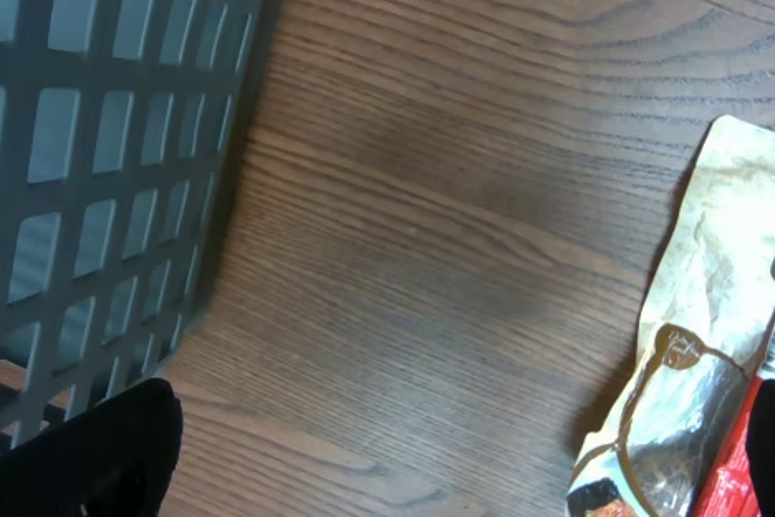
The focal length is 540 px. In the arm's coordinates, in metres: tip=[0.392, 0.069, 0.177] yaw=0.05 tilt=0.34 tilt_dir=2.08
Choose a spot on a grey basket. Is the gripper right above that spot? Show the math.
Grey basket: pixel (91, 19)
Going straight down, the gripper lands at: (509, 235)
Gap right in the picture ≈ -0.101 m
Gap up in the picture ≈ 0.077 m
Picture right, in the arm's axes = (cos(yaw), sin(yaw)) = (cos(0.05), sin(0.05)) = (0.999, 0.050)
Picture up, in the arm's axes = (-sin(yaw), cos(yaw)) = (-0.050, 0.999)
Move = gap right × picture right + gap up × picture up = -0.101 × (0.999, 0.050) + 0.077 × (-0.050, 0.999) = (-0.105, 0.072) m
Goal = tip + move = (0.392, 0.069) + (-0.105, 0.072) = (0.287, 0.141) m
Distance to move = √((-0.105)² + 0.072²) = 0.127 m
Lined up (within 0.02 m)? 0.127 ≥ 0.02, so no
